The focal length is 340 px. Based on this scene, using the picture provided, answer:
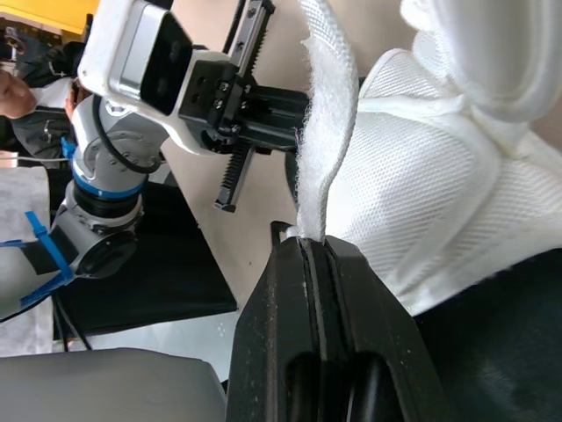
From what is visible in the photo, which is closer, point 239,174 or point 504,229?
point 504,229

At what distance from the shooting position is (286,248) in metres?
0.08

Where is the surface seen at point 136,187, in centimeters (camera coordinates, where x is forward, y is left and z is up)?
(30.2, 12.8, 2.2)

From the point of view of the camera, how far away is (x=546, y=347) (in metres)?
0.12

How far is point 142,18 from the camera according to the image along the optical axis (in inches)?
6.11

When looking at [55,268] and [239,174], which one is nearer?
[239,174]

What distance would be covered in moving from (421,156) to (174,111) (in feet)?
0.44

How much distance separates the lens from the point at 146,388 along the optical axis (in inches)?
10.52

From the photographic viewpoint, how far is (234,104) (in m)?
0.19

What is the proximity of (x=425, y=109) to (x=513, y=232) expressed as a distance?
0.202 ft

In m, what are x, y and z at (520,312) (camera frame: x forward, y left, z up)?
(0.120, -0.085, -0.036)

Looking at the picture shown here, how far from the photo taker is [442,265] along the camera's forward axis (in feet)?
0.45

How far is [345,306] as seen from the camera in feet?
0.21

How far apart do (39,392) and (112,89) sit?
22.0 centimetres

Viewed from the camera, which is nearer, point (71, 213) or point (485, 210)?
point (485, 210)

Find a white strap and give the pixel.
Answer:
(323, 140)

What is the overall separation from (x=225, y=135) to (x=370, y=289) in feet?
0.51

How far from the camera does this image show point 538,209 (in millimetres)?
115
